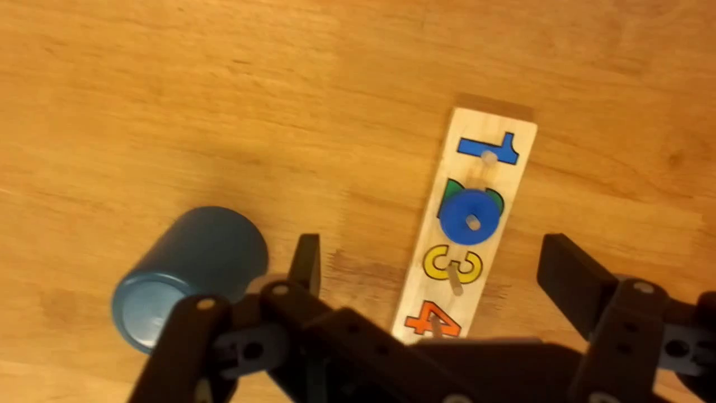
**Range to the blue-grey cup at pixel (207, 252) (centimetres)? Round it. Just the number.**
24

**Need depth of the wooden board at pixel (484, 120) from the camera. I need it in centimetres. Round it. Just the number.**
27

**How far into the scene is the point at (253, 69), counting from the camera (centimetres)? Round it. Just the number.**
27

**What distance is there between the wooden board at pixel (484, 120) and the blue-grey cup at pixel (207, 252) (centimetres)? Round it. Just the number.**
19

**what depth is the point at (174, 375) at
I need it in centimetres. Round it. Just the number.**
8

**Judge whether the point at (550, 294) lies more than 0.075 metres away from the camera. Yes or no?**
yes

